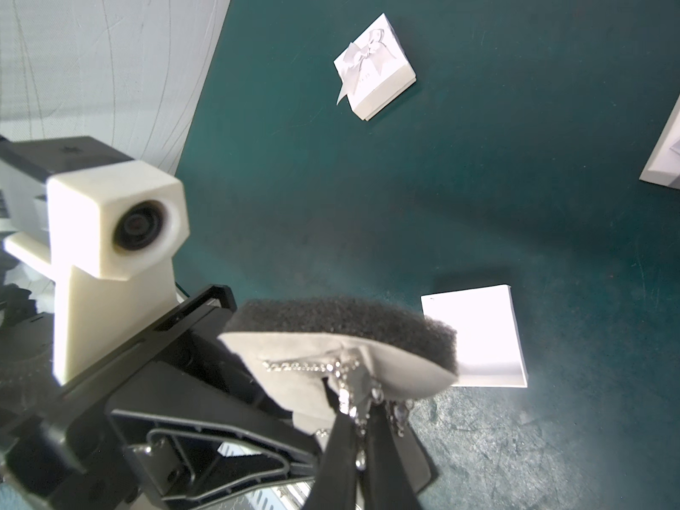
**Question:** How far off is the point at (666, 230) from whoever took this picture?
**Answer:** 7.5 inches

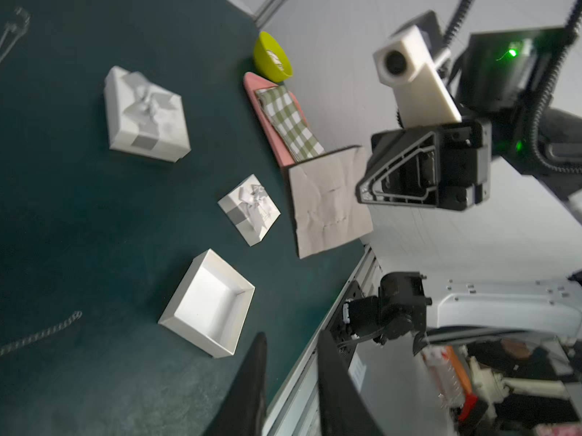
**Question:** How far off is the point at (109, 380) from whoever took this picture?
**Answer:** 7.3 inches

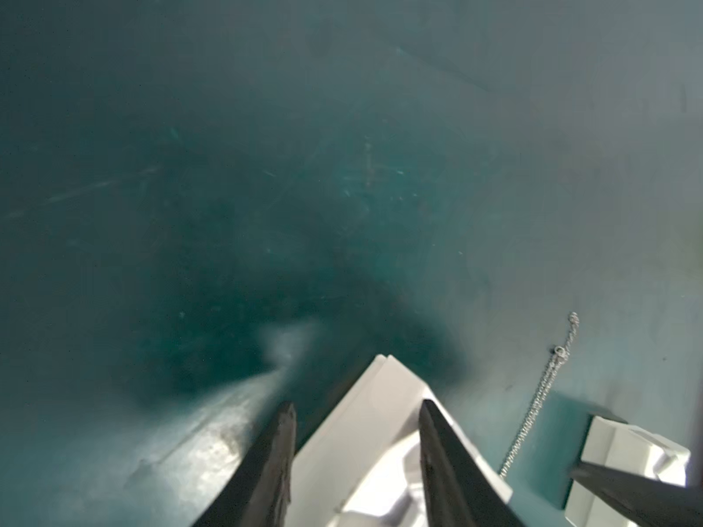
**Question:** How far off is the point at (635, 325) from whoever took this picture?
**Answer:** 8.7 inches

